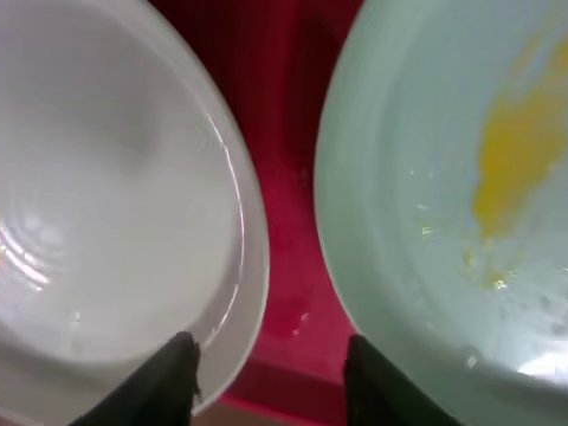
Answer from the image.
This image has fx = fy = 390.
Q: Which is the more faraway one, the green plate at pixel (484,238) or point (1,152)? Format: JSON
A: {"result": "point (1,152)"}
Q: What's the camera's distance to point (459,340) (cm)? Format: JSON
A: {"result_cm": 14.0}
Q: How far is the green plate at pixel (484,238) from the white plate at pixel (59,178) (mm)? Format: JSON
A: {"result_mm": 155}
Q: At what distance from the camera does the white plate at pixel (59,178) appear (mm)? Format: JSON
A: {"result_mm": 145}
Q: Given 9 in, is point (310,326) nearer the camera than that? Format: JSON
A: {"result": true}
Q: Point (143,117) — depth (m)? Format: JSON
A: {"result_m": 0.128}
